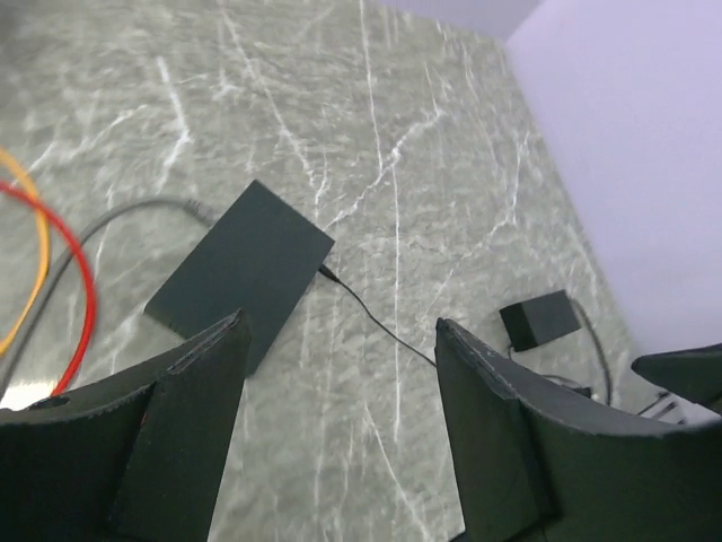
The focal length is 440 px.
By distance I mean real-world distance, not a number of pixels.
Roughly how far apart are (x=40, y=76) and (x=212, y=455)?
41.6 centimetres

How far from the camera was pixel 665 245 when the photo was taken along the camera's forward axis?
67.8cm

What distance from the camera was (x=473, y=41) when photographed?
31.15 inches

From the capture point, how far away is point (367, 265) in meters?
0.487

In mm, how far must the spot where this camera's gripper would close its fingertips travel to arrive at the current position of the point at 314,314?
287

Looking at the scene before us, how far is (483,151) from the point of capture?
0.681 m

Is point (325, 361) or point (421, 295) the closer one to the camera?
point (325, 361)

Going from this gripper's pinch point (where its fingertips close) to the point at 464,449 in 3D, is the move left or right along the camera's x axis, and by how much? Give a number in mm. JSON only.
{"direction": "right", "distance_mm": 33}

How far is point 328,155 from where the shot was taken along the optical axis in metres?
0.515

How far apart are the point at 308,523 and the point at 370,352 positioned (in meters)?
0.162

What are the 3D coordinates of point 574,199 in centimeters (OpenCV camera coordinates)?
(38.5, -13.3, 78.4)

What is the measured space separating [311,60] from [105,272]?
0.369 m

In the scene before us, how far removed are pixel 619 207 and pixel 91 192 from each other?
74.8 centimetres

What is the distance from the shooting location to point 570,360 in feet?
2.004

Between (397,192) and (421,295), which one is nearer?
(421,295)

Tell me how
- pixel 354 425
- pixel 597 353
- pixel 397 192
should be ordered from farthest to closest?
1. pixel 597 353
2. pixel 397 192
3. pixel 354 425

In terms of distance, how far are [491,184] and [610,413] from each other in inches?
24.69

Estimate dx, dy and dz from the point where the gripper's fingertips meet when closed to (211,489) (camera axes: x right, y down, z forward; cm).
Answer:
(-3.3, 3.9, -3.5)

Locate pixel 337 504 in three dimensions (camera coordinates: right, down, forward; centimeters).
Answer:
(-1.9, 19.9, 37.9)

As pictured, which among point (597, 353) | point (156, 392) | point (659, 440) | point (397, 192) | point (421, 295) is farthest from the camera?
point (597, 353)

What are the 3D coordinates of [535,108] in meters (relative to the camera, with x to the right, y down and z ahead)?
(0.331, -0.310, 0.826)

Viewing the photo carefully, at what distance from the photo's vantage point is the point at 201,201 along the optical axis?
1.356ft

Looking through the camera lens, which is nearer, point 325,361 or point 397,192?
point 325,361

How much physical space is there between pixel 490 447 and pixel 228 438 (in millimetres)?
77

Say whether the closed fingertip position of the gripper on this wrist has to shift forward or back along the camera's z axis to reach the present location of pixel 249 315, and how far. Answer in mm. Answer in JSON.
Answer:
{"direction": "forward", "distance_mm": 223}

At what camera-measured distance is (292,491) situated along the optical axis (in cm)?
36.4

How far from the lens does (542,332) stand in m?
0.542
